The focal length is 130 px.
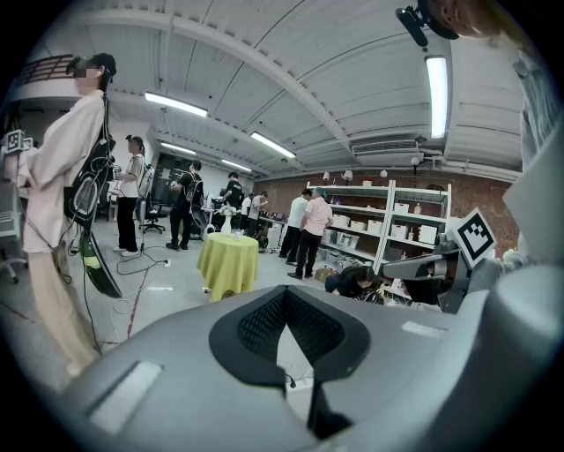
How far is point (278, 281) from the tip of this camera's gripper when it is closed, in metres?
2.051

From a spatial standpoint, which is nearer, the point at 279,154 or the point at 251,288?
the point at 251,288

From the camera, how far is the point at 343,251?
2652 millimetres

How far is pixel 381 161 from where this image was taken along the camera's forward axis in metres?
2.302

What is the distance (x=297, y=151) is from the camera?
10.840ft

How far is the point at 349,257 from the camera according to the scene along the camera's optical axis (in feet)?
7.829

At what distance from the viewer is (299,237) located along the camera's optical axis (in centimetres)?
277.2

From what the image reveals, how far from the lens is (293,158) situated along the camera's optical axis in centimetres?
399.8

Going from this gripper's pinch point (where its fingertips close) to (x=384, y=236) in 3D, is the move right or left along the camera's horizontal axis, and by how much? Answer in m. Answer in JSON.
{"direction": "right", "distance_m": 1.693}

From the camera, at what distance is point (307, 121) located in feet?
7.301

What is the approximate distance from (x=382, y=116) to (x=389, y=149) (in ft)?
2.070

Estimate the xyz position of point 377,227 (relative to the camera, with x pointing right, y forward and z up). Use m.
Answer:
(1.669, 2.099, -0.060)

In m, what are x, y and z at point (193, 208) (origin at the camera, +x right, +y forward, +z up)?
(-1.574, 2.044, 0.264)

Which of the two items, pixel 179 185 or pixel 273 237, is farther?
pixel 273 237

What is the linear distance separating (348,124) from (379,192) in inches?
55.84

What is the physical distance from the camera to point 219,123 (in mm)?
2509

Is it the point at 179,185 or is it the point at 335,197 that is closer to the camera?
the point at 179,185

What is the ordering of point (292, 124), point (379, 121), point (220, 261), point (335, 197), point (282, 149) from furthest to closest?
point (335, 197) → point (282, 149) → point (292, 124) → point (379, 121) → point (220, 261)

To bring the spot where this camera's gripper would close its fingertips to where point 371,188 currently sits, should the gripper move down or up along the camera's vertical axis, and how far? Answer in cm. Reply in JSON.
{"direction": "up", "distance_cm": 72.6}

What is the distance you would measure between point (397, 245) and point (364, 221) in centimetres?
89.0

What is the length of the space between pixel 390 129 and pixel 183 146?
561.2 centimetres

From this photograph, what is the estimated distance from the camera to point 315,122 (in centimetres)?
220.2

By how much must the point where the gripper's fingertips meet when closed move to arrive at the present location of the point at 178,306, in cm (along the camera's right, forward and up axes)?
(-96.8, 79.4, -69.9)

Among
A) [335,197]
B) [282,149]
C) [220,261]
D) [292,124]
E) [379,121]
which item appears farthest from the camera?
[335,197]

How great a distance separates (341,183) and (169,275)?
4.011 metres

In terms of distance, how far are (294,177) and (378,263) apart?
3870mm

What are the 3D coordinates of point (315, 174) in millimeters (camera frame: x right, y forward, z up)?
(1010, 4040, 1584)
